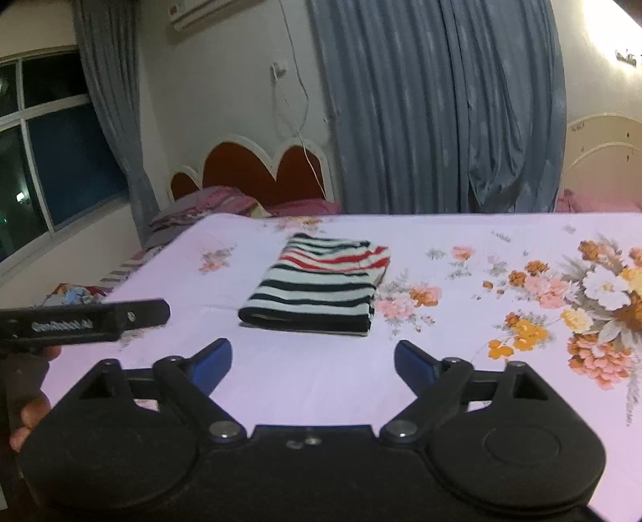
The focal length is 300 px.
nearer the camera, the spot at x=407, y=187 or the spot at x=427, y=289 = spot at x=427, y=289
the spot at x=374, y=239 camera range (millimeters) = 771
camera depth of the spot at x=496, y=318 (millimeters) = 436
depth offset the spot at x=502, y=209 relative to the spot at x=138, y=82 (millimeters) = -285
